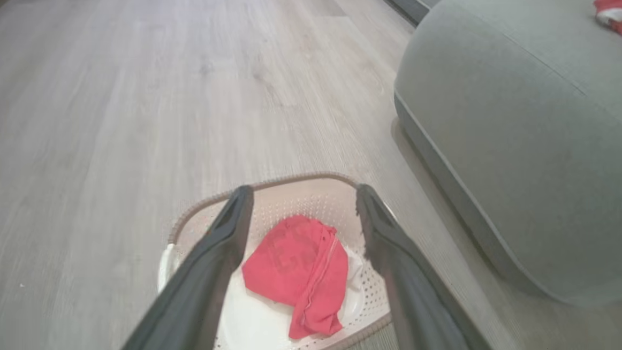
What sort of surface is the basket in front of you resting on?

It is resting on a pale, greyish wood-look floor.

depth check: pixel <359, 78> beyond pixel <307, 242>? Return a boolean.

true

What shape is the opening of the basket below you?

A rounded oval

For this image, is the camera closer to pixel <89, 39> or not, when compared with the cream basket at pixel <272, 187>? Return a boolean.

false

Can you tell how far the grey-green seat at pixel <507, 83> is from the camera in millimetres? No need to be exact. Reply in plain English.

The grey-green seat at pixel <507, 83> lies at roughly 368 mm from the camera.

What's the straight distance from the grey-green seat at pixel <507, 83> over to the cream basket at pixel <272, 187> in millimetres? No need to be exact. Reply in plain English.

distance from the grey-green seat at pixel <507, 83> to the cream basket at pixel <272, 187> is roughly 383 mm

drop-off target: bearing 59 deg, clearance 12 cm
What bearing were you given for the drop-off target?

The drop-off target's bearing is 59 degrees.

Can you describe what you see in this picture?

My two dark gripper fingers are over a cream basket with a red cloth in it, next to a grey-green upholstered piece of furniture on a wood-look floor.

